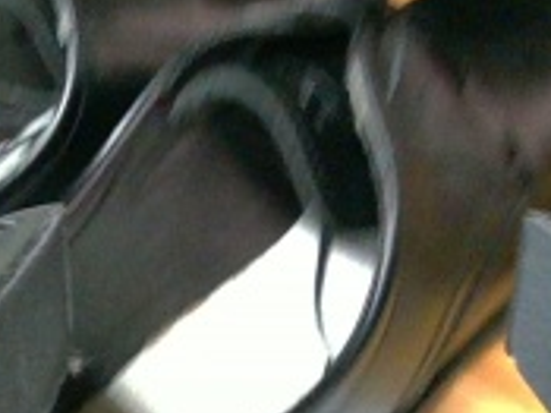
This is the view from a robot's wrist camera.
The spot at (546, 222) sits 9.3 cm from the camera.
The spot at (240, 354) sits 22.7 cm from the camera.
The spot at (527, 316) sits 9.6 cm from the camera.
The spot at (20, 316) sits 7.5 cm from the camera.
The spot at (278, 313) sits 23.4 cm from the camera.
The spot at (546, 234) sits 9.1 cm from the camera.
